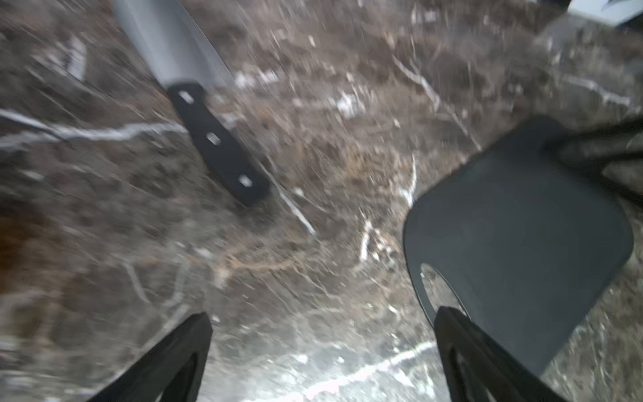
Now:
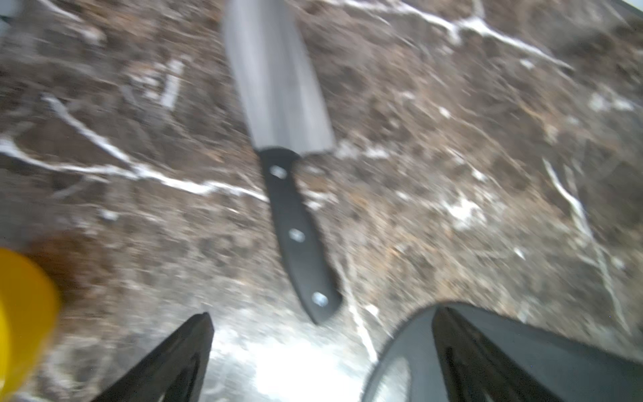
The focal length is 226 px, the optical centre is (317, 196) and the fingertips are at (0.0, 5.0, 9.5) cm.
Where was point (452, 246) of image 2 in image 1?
[347, 129]
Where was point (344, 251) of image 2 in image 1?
[263, 154]
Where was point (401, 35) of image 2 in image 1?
out of view
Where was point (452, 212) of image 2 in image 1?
[339, 106]
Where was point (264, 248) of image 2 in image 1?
[193, 168]
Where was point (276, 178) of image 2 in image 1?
[186, 103]
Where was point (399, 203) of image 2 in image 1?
[296, 108]
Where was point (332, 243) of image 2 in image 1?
[252, 150]
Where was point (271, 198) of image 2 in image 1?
[188, 128]
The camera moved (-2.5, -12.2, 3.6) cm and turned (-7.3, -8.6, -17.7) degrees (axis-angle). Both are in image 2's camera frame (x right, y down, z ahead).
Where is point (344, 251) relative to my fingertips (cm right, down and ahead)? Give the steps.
Same point in image 1: (263, 154)
Lens distortion: small
Corrected for the turn = (263, 154) rotated by (7.3, 8.6, 17.7) degrees = (316, 115)
Parallax in y = 115 - 251 = -136 px
Pixels from centre = 115 - 196 = -81 px
Depth = (focal length * move down - pixels from centre * move ahead) / parallax = (226 * (-12.2) - (-81) * 3.6) / (-136) = (-2757.2 - (-291.6)) / (-136) = -2465.6 / (-136) = 18.1 cm
Right of the camera ~ 2.1 cm
Down from the camera ~ 4.2 cm
Offset = (right, down, depth) - fingertips = (2.1, 4.2, 18.1) - (0.0, 5.0, 9.5) = (2.1, -0.8, 8.6) cm
Between the fingers? no
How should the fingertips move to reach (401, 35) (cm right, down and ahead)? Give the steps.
Same point in image 1: out of view, so can't triangulate
Estimated depth ~ 20.0 cm
Right of the camera ~ 7.4 cm
Down from the camera ~ -13.4 cm
Offset = (right, down, depth) - fingertips = (7.4, -13.4, 20.0) - (0.0, 5.0, 9.5) = (7.4, -18.4, 10.5) cm
Between the fingers? no
